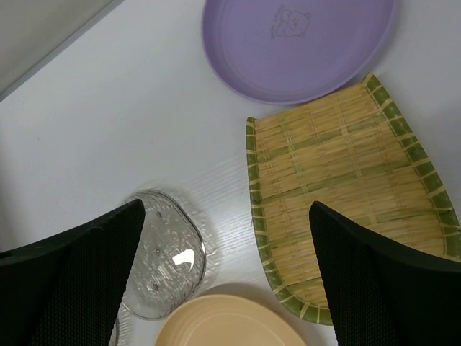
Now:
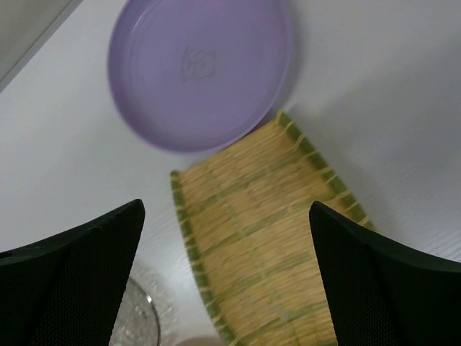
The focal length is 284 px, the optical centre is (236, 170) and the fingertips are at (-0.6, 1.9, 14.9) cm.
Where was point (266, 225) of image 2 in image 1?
[329, 185]
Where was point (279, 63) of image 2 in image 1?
[375, 29]
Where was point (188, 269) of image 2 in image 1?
[241, 216]
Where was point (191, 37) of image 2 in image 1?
out of view
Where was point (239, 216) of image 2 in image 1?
[305, 171]
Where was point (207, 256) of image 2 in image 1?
[268, 204]
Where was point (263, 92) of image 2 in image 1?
[353, 56]
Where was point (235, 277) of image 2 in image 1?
[289, 229]
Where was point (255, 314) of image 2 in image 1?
[303, 268]
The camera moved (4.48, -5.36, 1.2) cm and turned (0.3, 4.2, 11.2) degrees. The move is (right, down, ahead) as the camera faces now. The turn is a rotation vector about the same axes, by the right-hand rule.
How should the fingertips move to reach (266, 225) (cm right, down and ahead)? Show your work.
In image 1: (329, 185)
Lens distortion: small
Without the rotation = (329, 185) rotated by (-0.3, -4.2, -11.2) degrees = (308, 170)
Shift in y = 170 − 225 = -55 px
Pixels from centre = 170 − 170 = 0 px
Depth = (focal length × move down − pixels from centre × move ahead) / shift = (284 × (-5.36) − 0 × 1.2) / (-55) = (-1522.24 − 0) / (-55) = -1522.24 / (-55) = 27.7 cm
Right of the camera = (x − centre x) × depth / focal length = (266 − 236) × 27.7 / 284 = 2.9 cm
Down from the camera = (y − centre y) × depth / focal length = (225 − 170) × 27.7 / 284 = 5.4 cm
From the fingertips = (right, down, depth) − fingertips = (2.9, 5.4, 27.7) − (-0.6, 1.9, 14.9) = (3.5, 3.5, 12.8) cm
Between the fingers? no
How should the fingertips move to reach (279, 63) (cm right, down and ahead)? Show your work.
In image 1: (375, 29)
Lens distortion: small
Without the rotation = (375, 29) rotated by (-0.3, -4.2, -11.2) degrees = (321, 13)
Shift in y = 13 − 63 = -50 px
Pixels from centre = 13 − 170 = -157 px
Depth = (focal length × move down − pixels from centre × move ahead) / shift = (284 × (-5.36) − (-157) × 1.2) / (-50) = (-1522.24 − (-188.4)) / (-50) = -1333.84 / (-50) = 26.7 cm
Right of the camera = (x − centre x) × depth / focal length = (279 − 236) × 26.7 / 284 = 4.0 cm
Down from the camera = (y − centre y) × depth / focal length = (63 − 170) × 26.7 / 284 = -10.1 cm
From the fingertips = (right, down, depth) − fingertips = (4.0, -10.1, 26.7) − (-0.6, 1.9, 14.9) = (4.6, -12.0, 11.8) cm
Between the fingers? no
